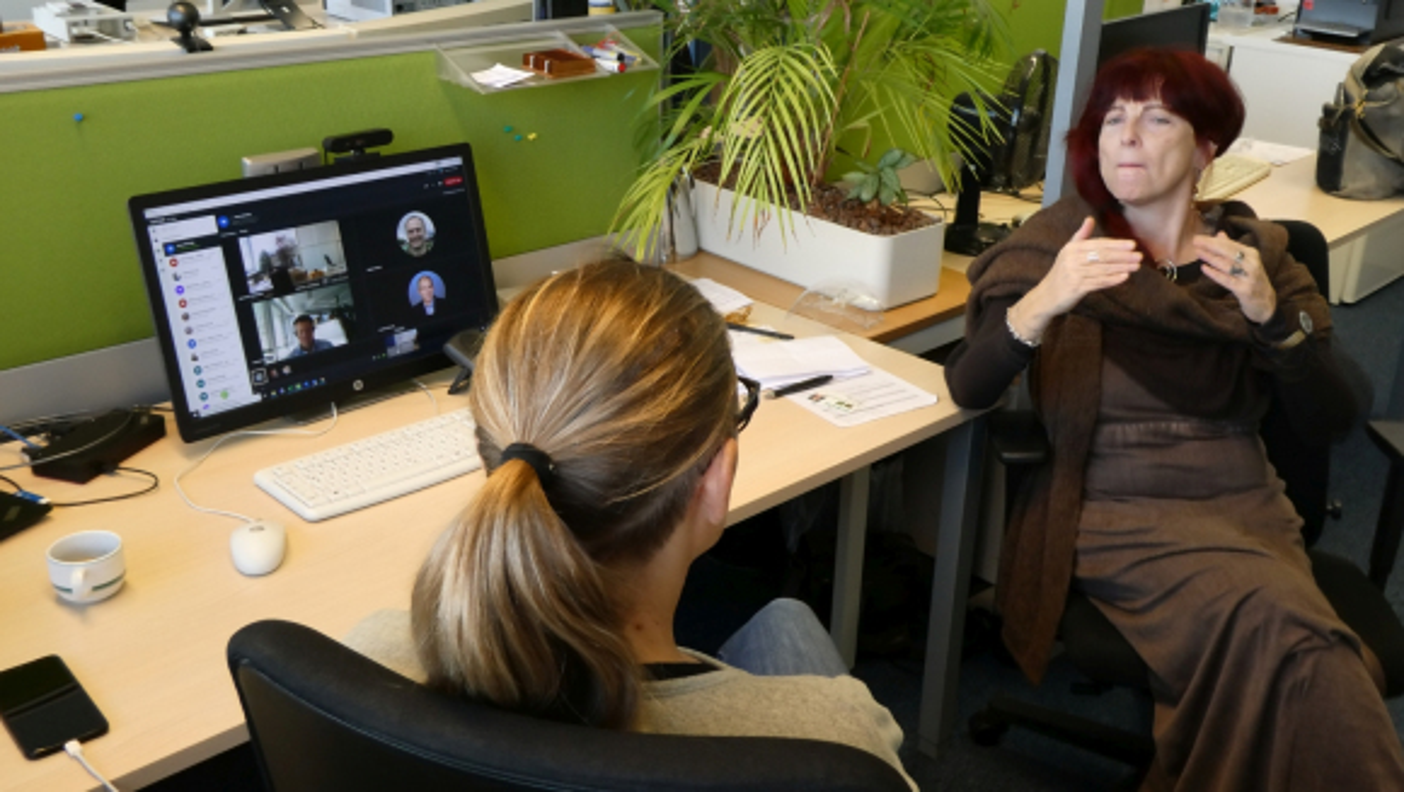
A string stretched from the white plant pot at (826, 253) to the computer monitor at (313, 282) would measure 0.94 meters.
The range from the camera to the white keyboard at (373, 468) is 2.64 meters.
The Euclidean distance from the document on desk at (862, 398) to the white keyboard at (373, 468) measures 0.75 meters.
